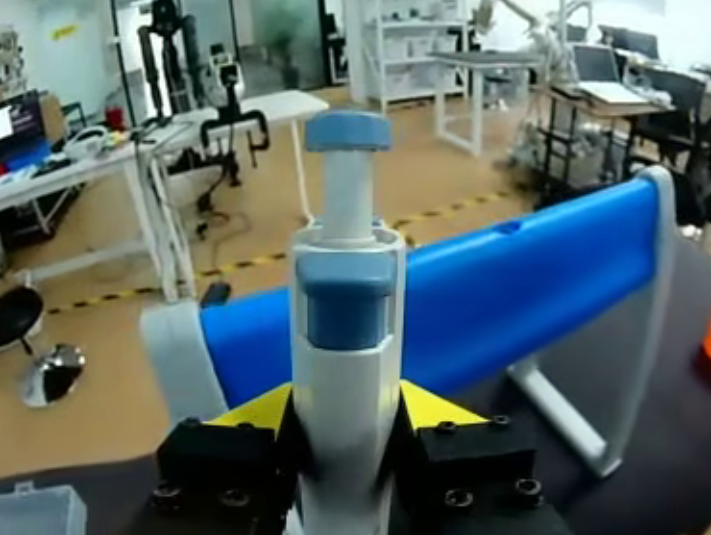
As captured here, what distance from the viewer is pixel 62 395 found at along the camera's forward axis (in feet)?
4.22

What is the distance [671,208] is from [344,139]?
24.2 centimetres

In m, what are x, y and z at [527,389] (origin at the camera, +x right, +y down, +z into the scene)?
(0.183, 0.133, 0.396)

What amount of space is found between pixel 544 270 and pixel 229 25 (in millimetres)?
5709

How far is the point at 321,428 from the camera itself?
0.09 m

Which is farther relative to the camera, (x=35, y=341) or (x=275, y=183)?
(x=275, y=183)

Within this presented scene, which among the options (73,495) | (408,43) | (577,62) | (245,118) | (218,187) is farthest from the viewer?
(408,43)

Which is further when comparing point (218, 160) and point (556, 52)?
point (218, 160)

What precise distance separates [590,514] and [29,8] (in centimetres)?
613.2

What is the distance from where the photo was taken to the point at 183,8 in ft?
13.77

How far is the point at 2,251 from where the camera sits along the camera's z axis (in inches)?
78.23

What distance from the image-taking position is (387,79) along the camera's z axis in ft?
13.52

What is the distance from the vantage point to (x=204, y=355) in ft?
0.41

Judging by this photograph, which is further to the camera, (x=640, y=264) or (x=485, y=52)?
(x=485, y=52)

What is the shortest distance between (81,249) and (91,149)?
122.8cm

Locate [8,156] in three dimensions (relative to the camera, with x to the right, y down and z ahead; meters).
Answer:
(-1.489, -0.438, 1.231)

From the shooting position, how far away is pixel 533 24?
213.9cm

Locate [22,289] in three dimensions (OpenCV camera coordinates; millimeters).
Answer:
(-1378, 127, 1278)

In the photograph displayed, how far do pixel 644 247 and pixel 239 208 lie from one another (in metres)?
2.52

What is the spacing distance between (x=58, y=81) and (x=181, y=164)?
3.17 metres

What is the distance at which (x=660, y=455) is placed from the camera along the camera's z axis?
0.992 ft

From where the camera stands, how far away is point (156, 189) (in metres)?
1.48

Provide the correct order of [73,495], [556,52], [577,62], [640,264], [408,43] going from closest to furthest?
1. [640,264]
2. [73,495]
3. [577,62]
4. [556,52]
5. [408,43]
